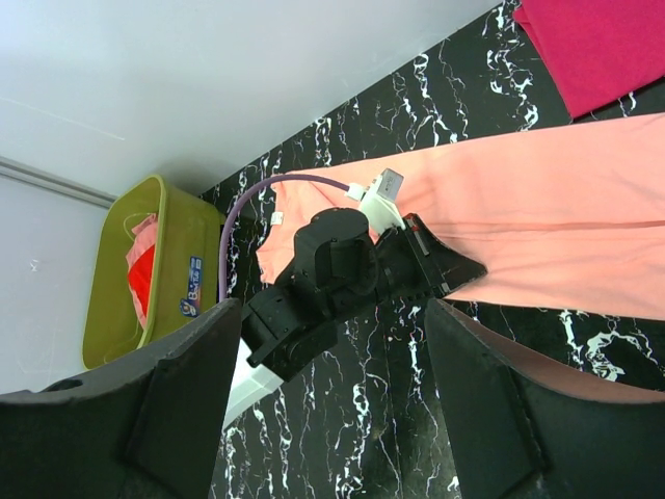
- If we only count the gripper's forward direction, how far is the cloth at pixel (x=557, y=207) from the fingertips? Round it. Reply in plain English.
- Looks like 26 centimetres.
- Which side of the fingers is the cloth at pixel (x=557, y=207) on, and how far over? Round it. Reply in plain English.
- From here, 26 centimetres to the right.
